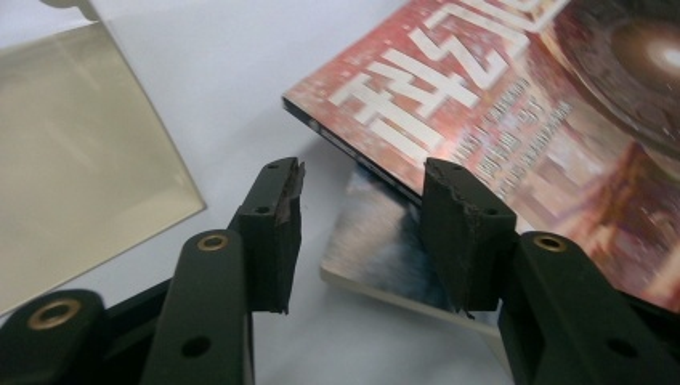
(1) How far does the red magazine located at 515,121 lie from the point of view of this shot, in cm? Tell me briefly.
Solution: That's 13.2 centimeters.
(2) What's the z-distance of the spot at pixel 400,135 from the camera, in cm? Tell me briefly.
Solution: Its depth is about 11.5 centimeters.
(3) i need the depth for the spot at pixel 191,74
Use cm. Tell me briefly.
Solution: The camera is 17.4 centimeters from the spot at pixel 191,74.
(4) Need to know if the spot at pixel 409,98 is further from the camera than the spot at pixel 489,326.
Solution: yes
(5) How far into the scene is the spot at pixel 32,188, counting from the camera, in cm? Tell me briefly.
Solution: I'd estimate 13.9 centimeters.
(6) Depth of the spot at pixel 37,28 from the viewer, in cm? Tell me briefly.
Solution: Looks like 18.2 centimeters.
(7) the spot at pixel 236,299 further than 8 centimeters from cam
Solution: no
